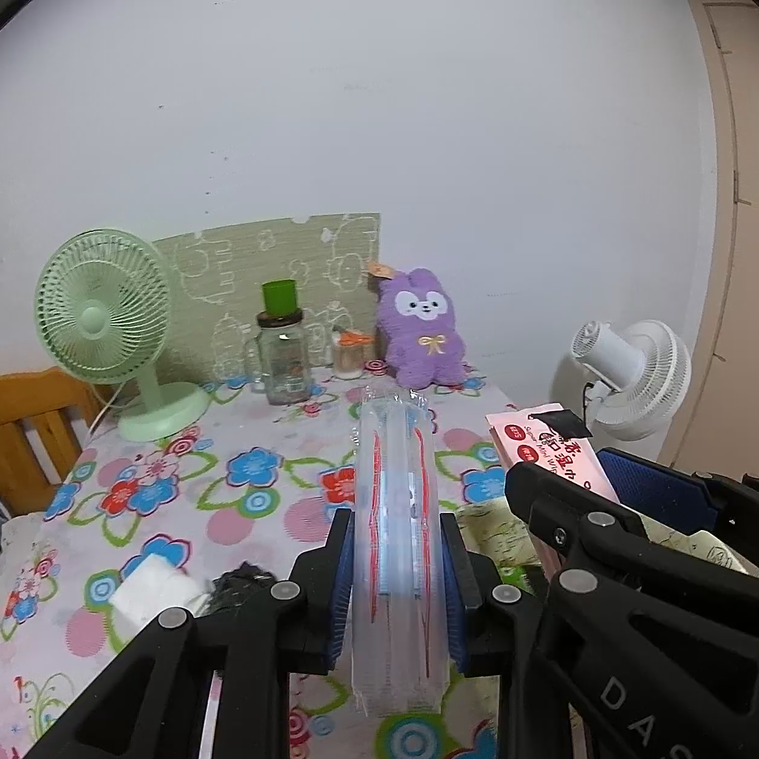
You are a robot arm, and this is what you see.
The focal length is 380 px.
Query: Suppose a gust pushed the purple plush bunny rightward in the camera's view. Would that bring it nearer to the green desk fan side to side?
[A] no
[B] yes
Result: [A] no
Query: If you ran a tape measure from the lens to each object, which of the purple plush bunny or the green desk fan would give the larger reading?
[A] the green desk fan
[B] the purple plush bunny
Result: [B] the purple plush bunny
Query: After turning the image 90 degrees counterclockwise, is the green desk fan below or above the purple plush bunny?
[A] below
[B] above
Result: [A] below
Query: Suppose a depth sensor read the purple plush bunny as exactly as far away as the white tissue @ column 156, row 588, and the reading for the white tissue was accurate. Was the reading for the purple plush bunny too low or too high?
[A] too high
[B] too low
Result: [B] too low
